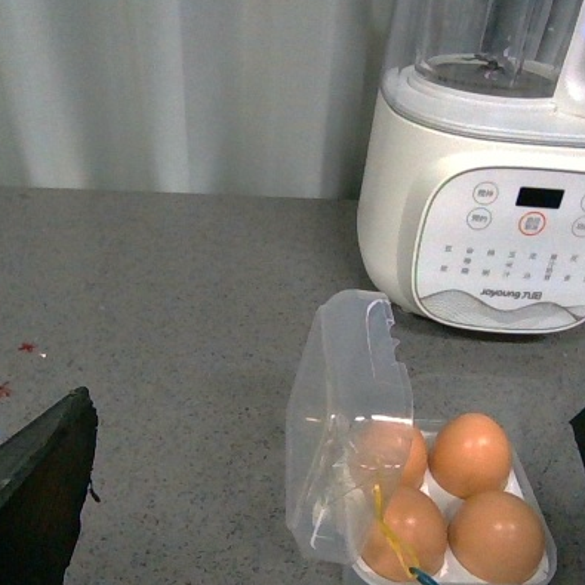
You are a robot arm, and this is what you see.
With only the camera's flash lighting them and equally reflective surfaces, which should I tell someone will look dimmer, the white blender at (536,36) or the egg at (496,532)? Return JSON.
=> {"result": "the white blender"}
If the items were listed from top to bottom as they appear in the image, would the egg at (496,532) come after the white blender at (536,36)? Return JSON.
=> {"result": "yes"}
